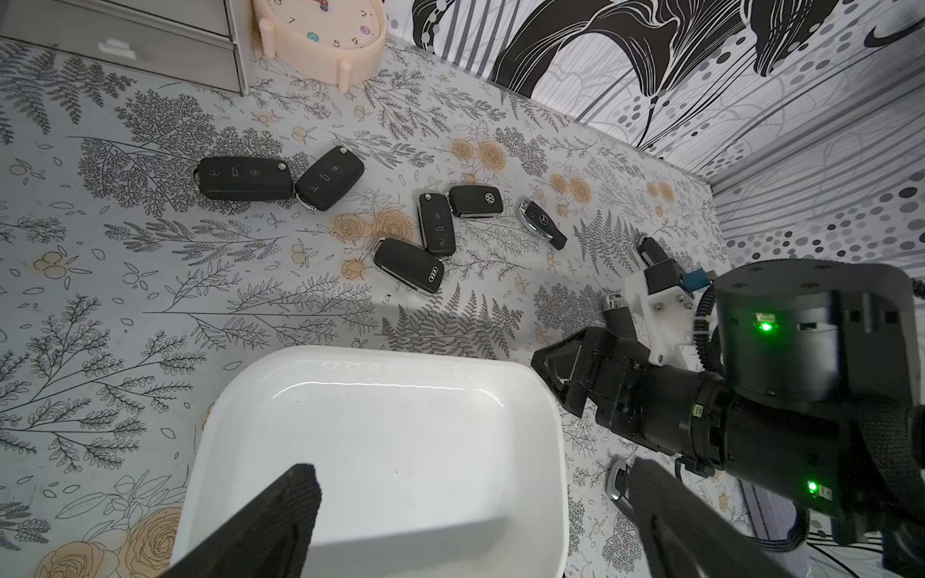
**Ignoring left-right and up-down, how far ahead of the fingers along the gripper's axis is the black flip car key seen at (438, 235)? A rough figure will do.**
26 cm or so.

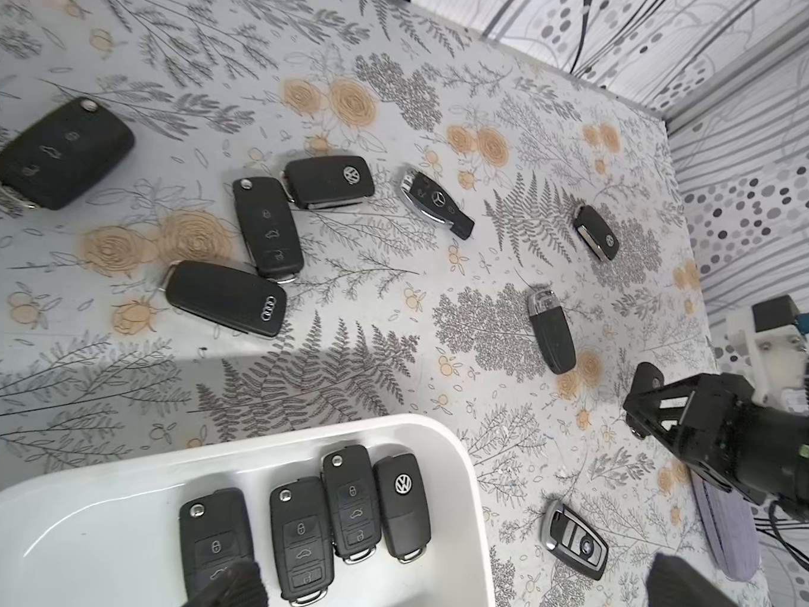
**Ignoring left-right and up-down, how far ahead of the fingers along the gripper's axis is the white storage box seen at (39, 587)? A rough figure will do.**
6 cm or so.

